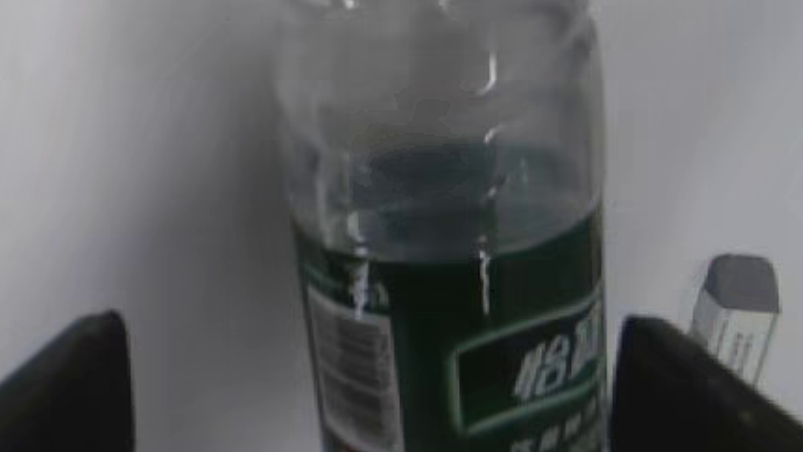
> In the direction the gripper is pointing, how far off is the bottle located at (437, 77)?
43 mm
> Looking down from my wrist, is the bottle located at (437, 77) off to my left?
no
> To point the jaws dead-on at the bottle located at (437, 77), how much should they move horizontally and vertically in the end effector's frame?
11 mm to the right and 32 mm up
